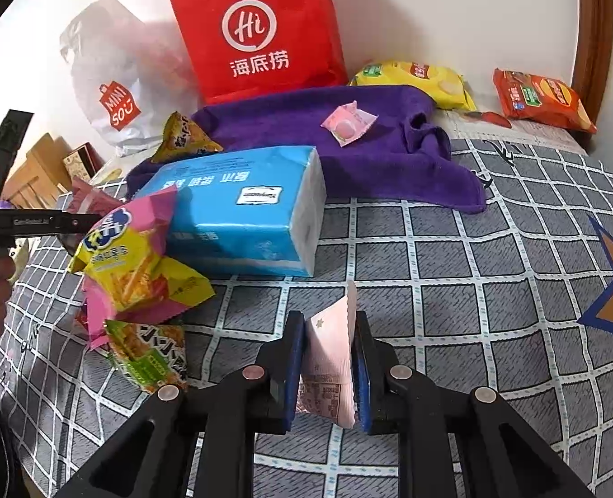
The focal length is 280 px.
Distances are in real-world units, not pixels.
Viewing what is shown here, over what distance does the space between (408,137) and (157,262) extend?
0.23 meters

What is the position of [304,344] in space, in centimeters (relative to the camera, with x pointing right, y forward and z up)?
(-0.1, 11.2, -4.0)

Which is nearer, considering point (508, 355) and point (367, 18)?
point (508, 355)

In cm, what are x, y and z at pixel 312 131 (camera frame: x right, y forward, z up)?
(0.5, 32.2, 14.5)

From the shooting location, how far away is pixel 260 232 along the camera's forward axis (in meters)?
0.15

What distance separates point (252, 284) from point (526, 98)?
0.46 m

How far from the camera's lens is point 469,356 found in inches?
5.10

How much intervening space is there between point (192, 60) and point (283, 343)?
1.475ft

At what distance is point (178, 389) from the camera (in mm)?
69

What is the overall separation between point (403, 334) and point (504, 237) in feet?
0.36

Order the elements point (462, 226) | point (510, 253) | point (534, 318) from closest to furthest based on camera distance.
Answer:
point (534, 318) < point (510, 253) < point (462, 226)

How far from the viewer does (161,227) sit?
151 mm

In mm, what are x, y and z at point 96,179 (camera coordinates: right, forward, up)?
(-421, 428, 136)

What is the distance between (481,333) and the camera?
0.14m

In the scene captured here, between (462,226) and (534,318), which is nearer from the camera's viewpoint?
(534,318)

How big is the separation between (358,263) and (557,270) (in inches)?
6.05

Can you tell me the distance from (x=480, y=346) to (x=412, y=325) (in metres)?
0.04

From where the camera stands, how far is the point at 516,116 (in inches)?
11.55

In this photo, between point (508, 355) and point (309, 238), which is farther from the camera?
point (309, 238)

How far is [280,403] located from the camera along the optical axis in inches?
2.75

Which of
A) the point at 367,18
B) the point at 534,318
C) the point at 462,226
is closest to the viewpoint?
the point at 534,318

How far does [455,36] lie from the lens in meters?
0.31

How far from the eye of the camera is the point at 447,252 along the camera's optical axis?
0.18m
